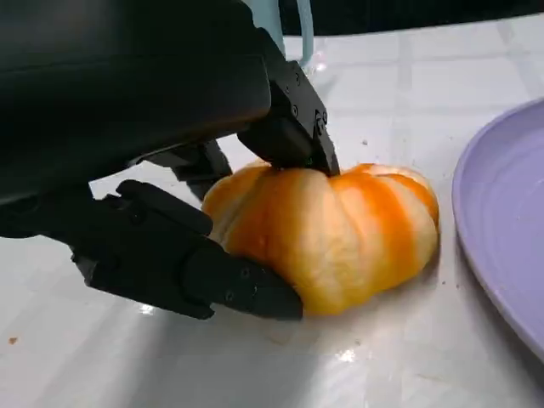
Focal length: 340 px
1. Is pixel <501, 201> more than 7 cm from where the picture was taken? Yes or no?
yes
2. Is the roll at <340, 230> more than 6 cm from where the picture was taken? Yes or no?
yes
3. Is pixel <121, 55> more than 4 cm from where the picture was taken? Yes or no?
yes
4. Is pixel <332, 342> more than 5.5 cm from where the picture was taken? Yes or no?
yes
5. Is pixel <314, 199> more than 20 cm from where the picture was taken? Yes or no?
no
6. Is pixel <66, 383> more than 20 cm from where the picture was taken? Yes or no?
no
